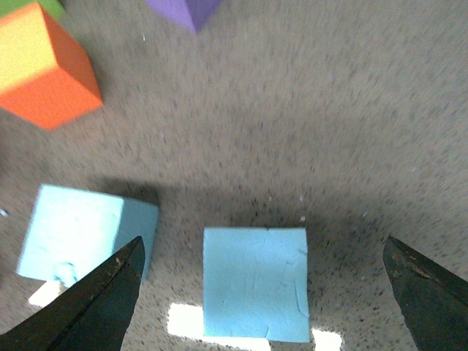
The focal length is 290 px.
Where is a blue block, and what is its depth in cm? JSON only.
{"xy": [254, 266], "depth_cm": 15.2}
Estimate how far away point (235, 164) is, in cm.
23.1
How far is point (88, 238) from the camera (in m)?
0.171
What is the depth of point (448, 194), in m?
0.206
